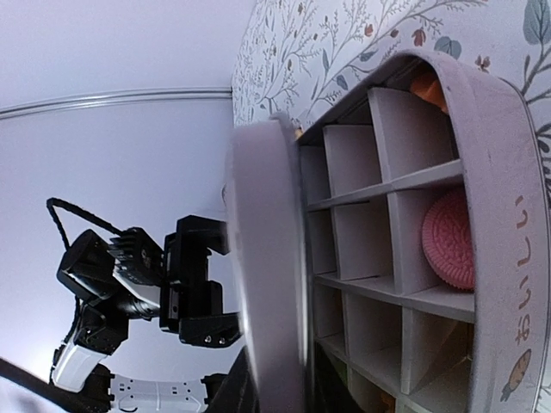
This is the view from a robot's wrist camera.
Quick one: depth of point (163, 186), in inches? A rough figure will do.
Around 30 inches.
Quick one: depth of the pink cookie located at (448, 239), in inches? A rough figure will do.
Around 4 inches.
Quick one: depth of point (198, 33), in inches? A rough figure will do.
Around 22 inches.
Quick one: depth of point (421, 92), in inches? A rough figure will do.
Around 4 inches.
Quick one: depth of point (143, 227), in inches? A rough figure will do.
Around 29 inches.
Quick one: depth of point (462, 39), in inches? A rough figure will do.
Around 4 inches.
